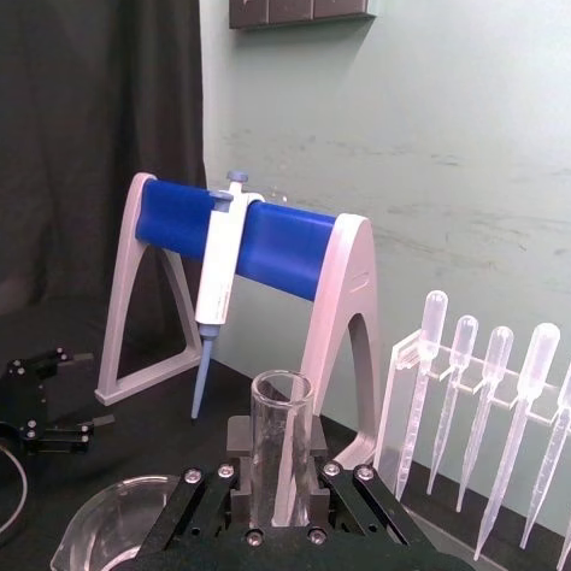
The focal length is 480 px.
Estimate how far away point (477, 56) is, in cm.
60.9
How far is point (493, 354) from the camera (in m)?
0.32
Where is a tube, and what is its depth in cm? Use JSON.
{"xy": [282, 393], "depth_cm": 14.7}
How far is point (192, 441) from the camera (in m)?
0.53
